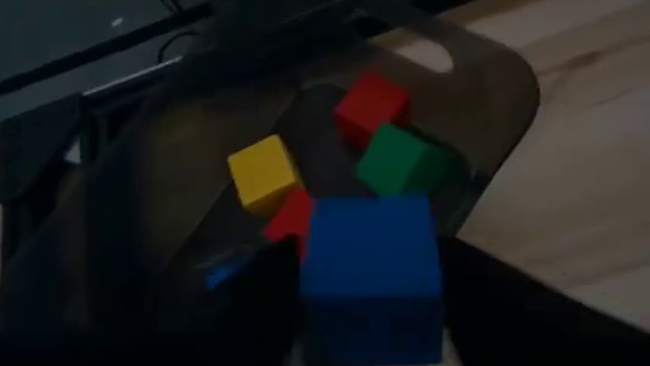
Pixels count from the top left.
how far away is the blue cube located at 370,273 from the camera in this shot
Reply in plain English.
It's roughly 8.5 centimetres from the lens.

Measured from the camera, is the dark translucent bowl located at 476,100 farther than pixel 352,68?
No.

What's the distance to pixel 109,58 from the camera position? Reply in plain English.
Estimated at 153.5 centimetres.

Depth reading at pixel 354,245? Reply in plain English.
About 9.0 centimetres.

